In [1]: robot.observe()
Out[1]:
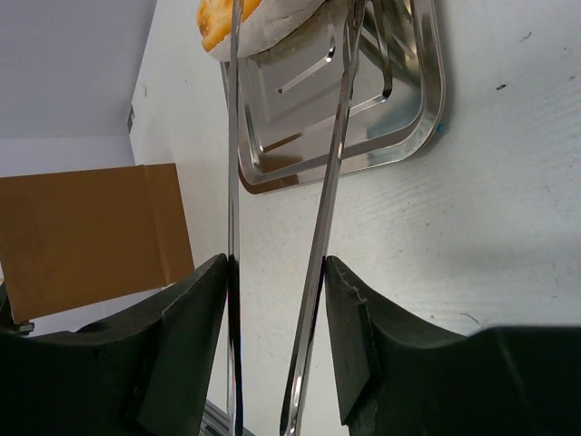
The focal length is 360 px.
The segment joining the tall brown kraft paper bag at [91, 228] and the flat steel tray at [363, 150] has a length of 19.0 inches.
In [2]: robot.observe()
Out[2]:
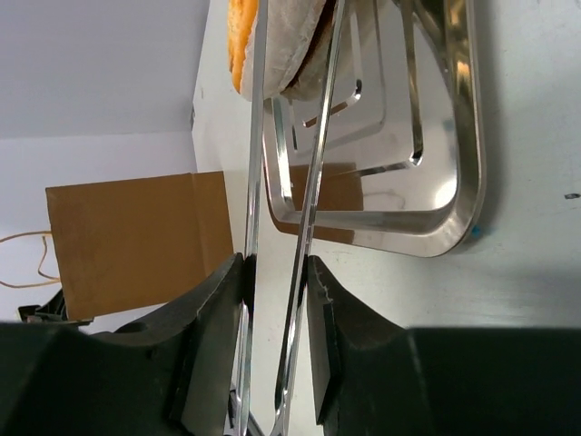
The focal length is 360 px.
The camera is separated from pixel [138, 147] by 38.5 inches.
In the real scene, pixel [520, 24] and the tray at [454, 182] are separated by 2.3 inches, point to point.
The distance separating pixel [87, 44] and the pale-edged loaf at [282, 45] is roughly 22.0 inches.
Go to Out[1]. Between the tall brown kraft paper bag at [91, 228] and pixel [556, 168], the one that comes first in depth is pixel [556, 168].
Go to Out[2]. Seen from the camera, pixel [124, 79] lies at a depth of 29.2 inches.
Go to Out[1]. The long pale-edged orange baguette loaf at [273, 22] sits 10.6 inches from the camera.
